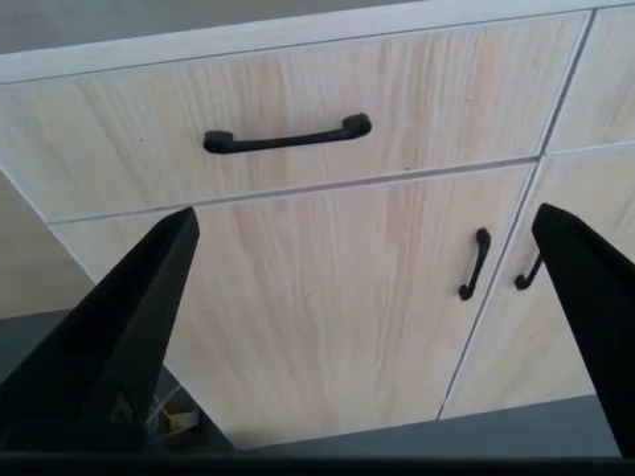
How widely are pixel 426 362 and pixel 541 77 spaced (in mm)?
538

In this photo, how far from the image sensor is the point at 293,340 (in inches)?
24.85

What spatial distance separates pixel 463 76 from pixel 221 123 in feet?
0.65

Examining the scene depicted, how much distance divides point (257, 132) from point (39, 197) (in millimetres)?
198

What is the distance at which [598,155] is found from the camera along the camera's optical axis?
0.45 m

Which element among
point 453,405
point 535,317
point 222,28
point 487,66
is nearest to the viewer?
point 222,28

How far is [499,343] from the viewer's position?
28.54 inches

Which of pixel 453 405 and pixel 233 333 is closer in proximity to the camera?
pixel 233 333

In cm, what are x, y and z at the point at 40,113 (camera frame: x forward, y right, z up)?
(31.9, -19.7, 8.9)

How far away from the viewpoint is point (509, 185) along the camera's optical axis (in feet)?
1.51

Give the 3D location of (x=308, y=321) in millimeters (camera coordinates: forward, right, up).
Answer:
(605, -11, -117)

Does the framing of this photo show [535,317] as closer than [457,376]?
Yes

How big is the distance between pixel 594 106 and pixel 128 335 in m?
0.46

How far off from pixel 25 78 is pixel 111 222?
15.6 centimetres

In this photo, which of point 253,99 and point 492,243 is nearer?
point 253,99

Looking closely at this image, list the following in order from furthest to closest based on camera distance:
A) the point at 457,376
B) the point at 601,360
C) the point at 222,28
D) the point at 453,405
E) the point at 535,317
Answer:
the point at 453,405 → the point at 457,376 → the point at 535,317 → the point at 222,28 → the point at 601,360

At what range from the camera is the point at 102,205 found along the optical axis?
40.3cm

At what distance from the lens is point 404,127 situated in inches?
15.11

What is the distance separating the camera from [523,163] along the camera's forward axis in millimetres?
449

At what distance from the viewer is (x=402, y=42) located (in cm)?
31.7

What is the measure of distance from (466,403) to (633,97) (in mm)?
725

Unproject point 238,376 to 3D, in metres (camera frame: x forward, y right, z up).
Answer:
(0.692, -0.123, -0.218)

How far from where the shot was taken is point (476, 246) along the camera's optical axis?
0.53 metres
